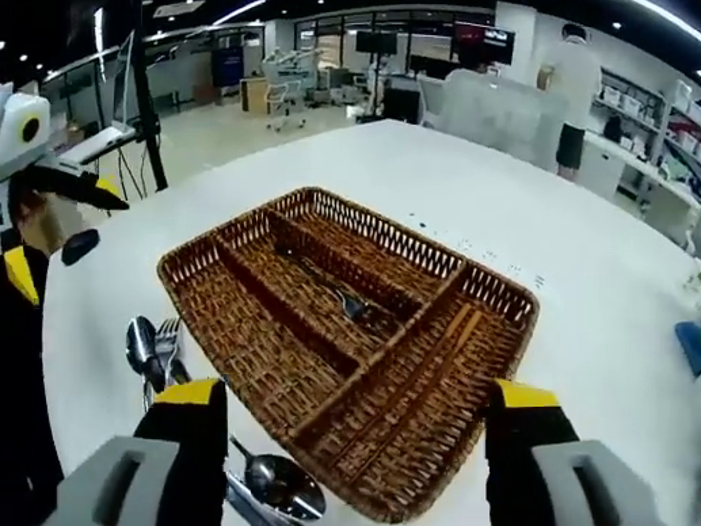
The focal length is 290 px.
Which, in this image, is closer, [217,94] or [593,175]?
[593,175]

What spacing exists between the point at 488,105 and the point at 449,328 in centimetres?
94.5

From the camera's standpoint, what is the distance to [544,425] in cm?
6.5

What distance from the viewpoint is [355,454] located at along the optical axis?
18.7cm

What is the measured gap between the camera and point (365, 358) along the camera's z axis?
10.08 inches

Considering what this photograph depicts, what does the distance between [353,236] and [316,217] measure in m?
0.076

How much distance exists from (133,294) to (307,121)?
4148 mm

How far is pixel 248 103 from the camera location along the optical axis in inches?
163.17

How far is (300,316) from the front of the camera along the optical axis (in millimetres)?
246

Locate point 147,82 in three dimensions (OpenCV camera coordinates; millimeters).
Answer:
(-573, -502, 528)

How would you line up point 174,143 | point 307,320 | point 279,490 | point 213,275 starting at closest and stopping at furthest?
point 279,490 → point 307,320 → point 213,275 → point 174,143

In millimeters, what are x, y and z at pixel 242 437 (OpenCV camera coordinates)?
(-92, 149, 199)

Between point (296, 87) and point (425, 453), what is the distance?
4552 millimetres

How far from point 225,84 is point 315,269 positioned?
6624mm

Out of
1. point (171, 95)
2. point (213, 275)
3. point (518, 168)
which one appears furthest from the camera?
point (171, 95)

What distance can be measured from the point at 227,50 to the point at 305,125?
11.414 ft

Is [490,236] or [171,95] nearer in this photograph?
[490,236]

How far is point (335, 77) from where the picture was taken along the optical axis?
185.33 inches

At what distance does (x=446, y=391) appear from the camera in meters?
0.229

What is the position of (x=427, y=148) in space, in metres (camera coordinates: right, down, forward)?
(0.220, -0.326, 0.750)

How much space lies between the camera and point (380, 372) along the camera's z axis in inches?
9.19

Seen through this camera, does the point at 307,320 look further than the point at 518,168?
No

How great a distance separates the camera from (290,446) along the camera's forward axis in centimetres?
15.4
